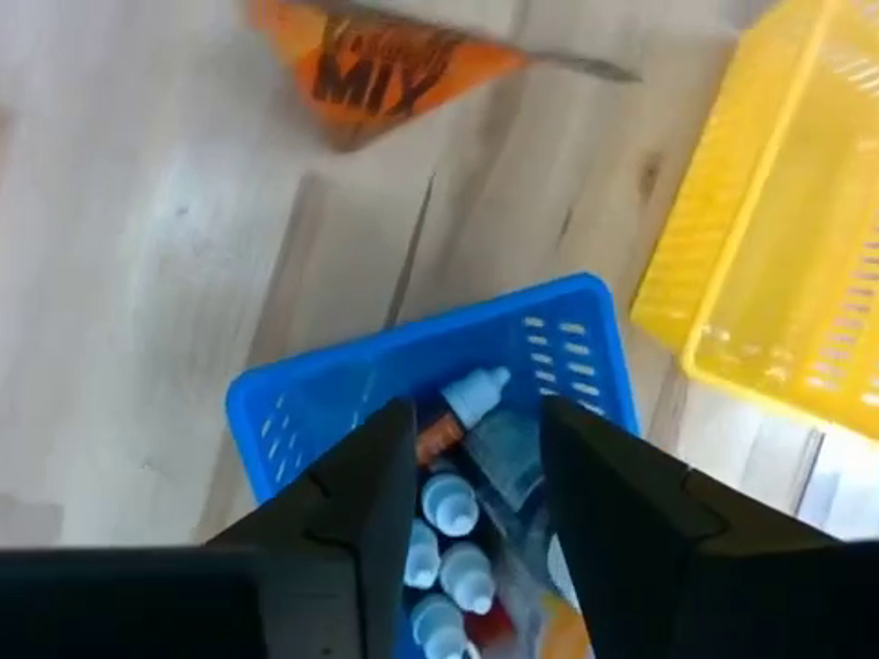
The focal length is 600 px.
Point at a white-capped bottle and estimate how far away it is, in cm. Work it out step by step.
Location: (434, 619)
Edge pixels: (412, 633), (462, 622)
Size in the image = sqrt((462 - 412)^2 + (633 - 622)^2) = 51 px
Physical size ≈ 1.8 cm
Depth = focal length * physical size / size in the image = 600 * 1.8 / 51 = 21.2 cm
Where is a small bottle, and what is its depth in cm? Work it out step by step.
Location: (423, 561)
Edge pixels: (419, 588), (428, 528)
Size in the image = sqrt((428 - 419)^2 + (588 - 528)^2) = 61 px
Physical size ≈ 1.9 cm
Depth = focal length * physical size / size in the image = 600 * 1.9 / 61 = 18.7 cm
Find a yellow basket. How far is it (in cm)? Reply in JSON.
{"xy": [834, 253], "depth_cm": 25.7}
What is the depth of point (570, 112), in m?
0.23
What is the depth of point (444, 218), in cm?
22.0
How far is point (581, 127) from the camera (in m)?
0.23
